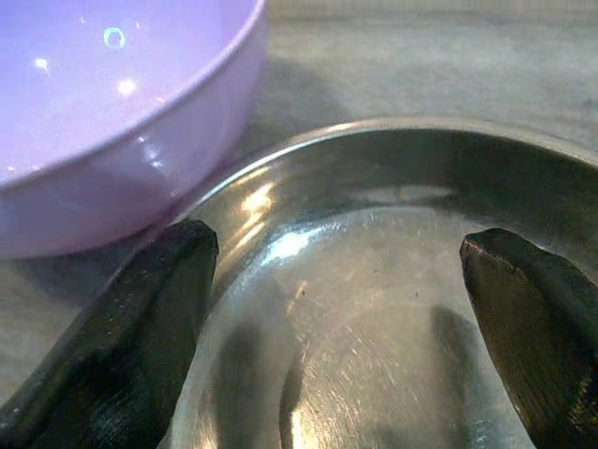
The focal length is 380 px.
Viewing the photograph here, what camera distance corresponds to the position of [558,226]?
0.115 metres

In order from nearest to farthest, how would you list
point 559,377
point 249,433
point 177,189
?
1. point 559,377
2. point 249,433
3. point 177,189

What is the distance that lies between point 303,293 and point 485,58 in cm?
13.9

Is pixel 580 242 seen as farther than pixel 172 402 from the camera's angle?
Yes

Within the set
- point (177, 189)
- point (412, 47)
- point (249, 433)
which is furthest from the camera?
point (412, 47)

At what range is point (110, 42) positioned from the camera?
196 millimetres

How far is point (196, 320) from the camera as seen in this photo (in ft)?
0.269

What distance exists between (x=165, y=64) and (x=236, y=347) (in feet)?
0.465

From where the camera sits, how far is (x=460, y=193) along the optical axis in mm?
123

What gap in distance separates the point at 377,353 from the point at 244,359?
0.126 ft

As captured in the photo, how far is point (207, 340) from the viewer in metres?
0.111

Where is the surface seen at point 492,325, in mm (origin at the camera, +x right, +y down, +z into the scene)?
(44, 24, 85)

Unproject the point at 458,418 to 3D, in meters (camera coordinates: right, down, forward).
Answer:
(0.041, 0.051, 0.096)

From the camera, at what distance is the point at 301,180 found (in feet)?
0.406

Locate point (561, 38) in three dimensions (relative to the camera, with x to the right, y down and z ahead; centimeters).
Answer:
(12.2, -8.4, 17.6)

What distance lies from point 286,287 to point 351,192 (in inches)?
1.50

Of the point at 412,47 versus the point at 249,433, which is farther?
the point at 412,47

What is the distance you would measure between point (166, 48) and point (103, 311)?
0.168 metres

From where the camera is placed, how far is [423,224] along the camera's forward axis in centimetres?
12.4

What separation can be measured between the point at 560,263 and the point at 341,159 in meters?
0.068

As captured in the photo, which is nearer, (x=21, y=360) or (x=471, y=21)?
(x=21, y=360)

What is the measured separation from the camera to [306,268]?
0.404ft

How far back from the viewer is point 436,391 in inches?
3.96
